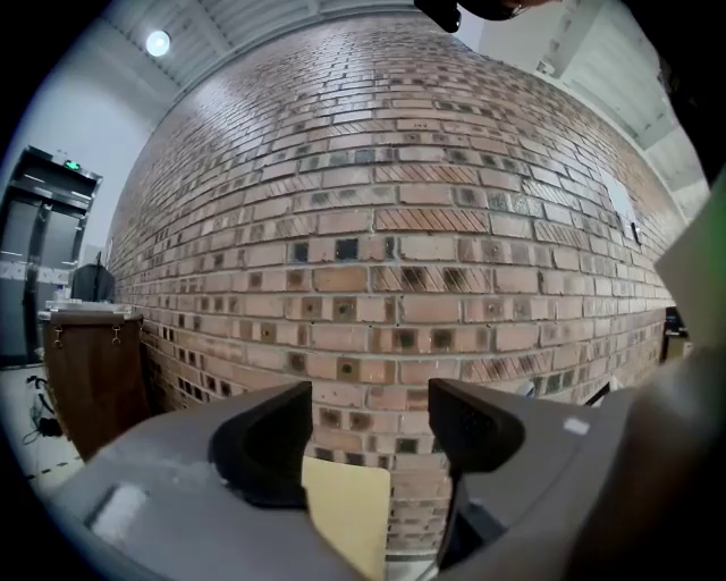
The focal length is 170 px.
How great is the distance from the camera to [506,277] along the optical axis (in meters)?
0.292

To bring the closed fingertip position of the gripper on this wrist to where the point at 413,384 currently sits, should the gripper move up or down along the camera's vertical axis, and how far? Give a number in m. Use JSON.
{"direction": "down", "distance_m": 0.120}

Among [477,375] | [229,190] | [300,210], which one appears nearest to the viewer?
[477,375]

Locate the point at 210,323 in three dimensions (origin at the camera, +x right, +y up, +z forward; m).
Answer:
(-0.443, -0.082, 0.378)

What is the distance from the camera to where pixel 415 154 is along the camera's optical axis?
0.330 m

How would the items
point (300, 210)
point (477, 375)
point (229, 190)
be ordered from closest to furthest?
1. point (477, 375)
2. point (300, 210)
3. point (229, 190)

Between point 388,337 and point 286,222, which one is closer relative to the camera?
point 388,337

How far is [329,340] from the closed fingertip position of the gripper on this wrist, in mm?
240

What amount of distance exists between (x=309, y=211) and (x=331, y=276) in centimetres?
16.4

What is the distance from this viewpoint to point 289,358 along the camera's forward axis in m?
0.340

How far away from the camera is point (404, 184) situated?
329 mm

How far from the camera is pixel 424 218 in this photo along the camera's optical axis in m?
0.319

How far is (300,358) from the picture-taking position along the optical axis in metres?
0.337

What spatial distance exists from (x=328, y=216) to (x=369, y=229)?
0.097 metres

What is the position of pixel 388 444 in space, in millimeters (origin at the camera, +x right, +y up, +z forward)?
(44, -325, 302)

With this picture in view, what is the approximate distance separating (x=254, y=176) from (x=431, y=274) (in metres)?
0.549

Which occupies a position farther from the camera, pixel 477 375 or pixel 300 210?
pixel 300 210

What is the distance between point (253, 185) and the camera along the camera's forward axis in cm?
38.4

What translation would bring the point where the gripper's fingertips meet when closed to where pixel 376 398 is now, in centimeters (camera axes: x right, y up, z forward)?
(0.7, -15.5, 20.2)

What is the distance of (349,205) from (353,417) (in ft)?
1.471

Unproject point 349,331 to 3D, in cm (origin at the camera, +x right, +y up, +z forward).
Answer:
(-3.6, -7.2, 32.7)

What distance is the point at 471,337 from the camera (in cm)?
29.7

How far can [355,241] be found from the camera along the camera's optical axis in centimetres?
33.5

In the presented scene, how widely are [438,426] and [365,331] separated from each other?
25.5 centimetres

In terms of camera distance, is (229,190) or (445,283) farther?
(229,190)

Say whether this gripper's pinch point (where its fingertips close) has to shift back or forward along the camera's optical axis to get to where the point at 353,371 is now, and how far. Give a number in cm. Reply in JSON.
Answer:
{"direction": "forward", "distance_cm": 21.1}

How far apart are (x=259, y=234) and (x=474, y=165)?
548 millimetres
